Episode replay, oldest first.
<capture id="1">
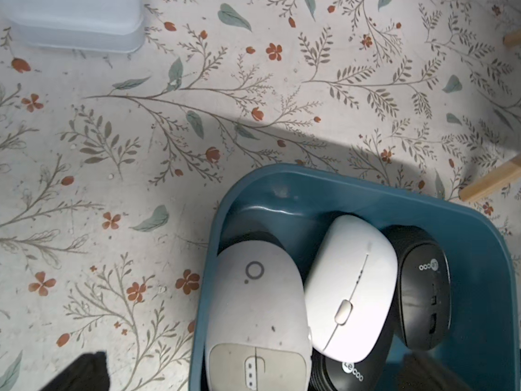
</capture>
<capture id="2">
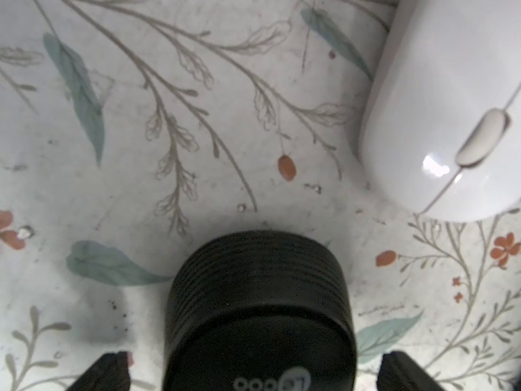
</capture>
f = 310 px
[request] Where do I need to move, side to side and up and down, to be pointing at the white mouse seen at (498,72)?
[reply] Right 6.2 centimeters, then up 7.8 centimeters.
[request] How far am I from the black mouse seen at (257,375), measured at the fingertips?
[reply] 1.7 centimeters.
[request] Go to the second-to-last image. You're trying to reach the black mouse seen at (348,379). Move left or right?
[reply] Right.
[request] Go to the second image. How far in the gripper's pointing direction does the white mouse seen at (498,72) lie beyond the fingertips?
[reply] 2.0 centimeters.
